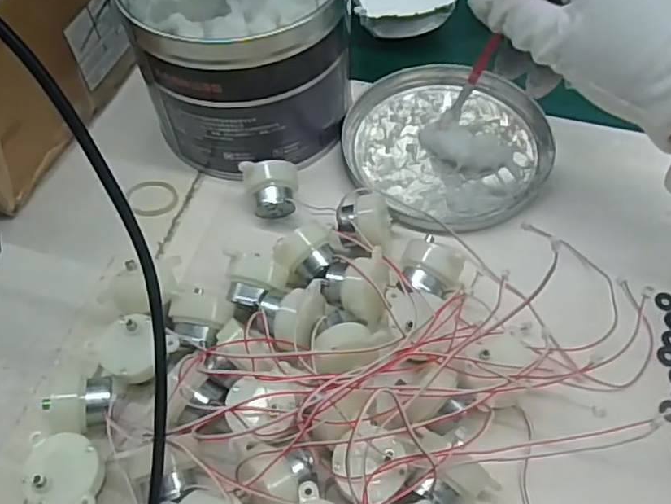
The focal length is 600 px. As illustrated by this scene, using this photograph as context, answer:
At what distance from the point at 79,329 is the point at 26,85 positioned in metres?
0.142

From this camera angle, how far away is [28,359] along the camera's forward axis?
0.315m

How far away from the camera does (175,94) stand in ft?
1.085

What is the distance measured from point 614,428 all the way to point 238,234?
0.736 ft

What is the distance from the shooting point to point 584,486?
27.3 centimetres

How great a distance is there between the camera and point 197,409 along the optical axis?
0.904ft

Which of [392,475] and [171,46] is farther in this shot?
[171,46]

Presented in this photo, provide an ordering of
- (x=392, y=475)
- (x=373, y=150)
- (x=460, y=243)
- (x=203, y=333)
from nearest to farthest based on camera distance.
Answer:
(x=392, y=475)
(x=203, y=333)
(x=460, y=243)
(x=373, y=150)

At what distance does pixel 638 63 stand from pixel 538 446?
18.2cm

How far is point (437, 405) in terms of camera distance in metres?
0.272

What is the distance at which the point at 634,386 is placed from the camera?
11.71 inches

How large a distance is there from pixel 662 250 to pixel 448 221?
4.68 inches

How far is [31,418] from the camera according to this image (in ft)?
0.977

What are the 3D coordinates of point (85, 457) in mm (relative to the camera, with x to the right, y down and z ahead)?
(-110, 90, 264)

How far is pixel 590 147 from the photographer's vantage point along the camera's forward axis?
372 mm

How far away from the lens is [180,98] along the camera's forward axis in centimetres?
33.3

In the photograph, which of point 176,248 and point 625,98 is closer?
point 625,98

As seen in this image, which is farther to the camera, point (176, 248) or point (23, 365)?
point (176, 248)

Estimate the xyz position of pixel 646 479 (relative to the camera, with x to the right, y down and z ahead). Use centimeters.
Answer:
(14.3, 10.4, 27.3)

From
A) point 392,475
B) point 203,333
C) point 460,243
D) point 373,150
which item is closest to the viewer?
point 392,475

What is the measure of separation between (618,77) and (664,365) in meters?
0.145

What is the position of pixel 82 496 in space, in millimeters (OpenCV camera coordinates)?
(-108, 104, 256)

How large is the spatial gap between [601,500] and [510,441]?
0.150 ft
